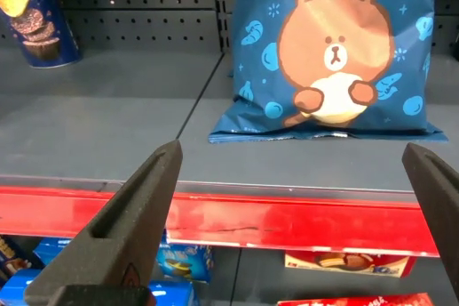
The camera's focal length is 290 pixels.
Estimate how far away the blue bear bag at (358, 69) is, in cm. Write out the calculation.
Physical size ≈ 15.3 cm
Opposite edges: (233, 71), (428, 68)
Size in the image = sqrt((428 - 233)^2 + (71 - 68)^2) = 195 px
Depth = focal length * physical size / size in the image = 290 * 15.3 / 195 = 22.8 cm
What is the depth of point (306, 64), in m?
0.214
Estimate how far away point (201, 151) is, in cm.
24.7
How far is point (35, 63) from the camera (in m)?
0.399
